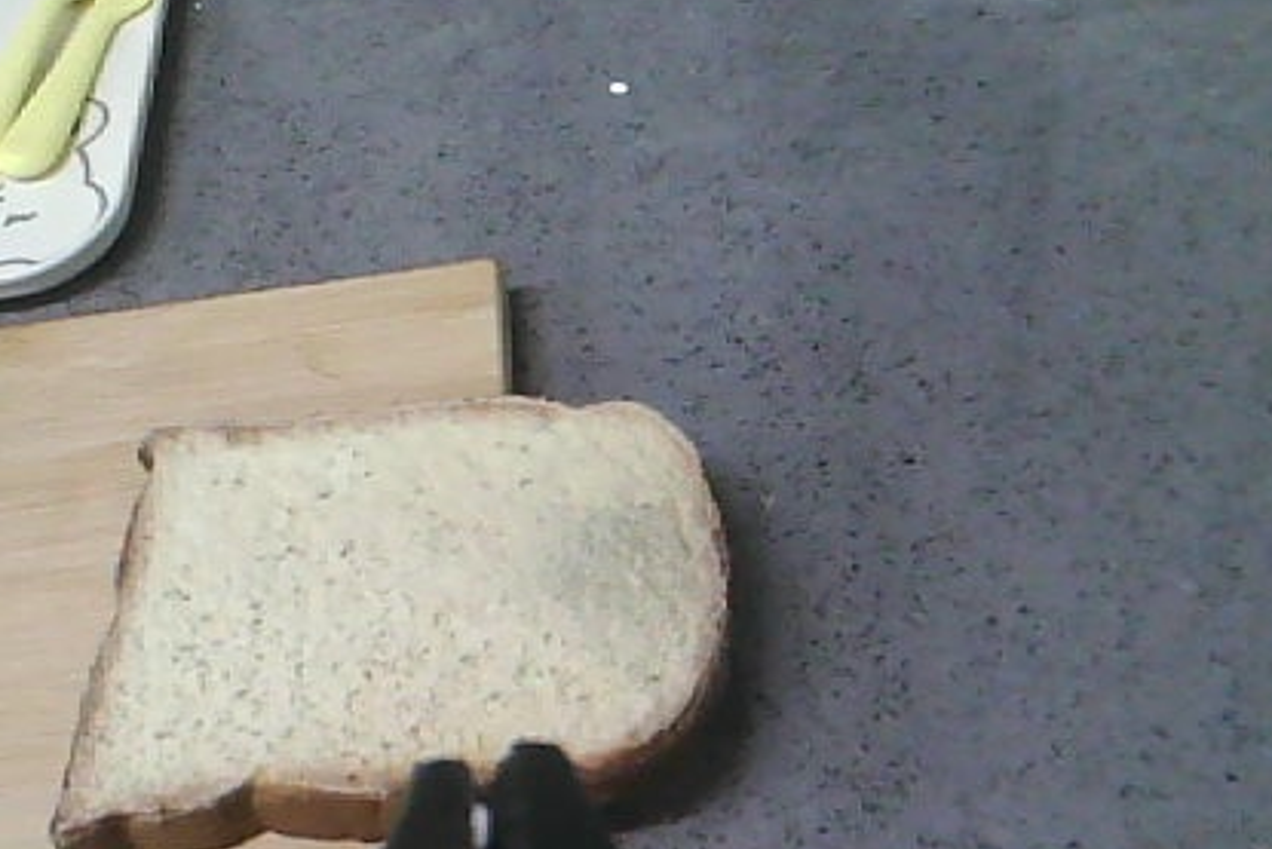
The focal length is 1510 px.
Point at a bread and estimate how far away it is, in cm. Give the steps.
Pixel: (369, 596)
Endpoints: (100, 654), (725, 594)
Size in pixels = √((725 - 100)² + (654 - 594)²) = 628 px
Real size ≈ 13.5 cm
Distance from the camera = focal length × real size / size in pixels = 1510 × 13.5 / 628 = 32.5 cm
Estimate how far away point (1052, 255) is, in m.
0.41
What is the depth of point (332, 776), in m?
0.30
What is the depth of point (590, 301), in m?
0.43
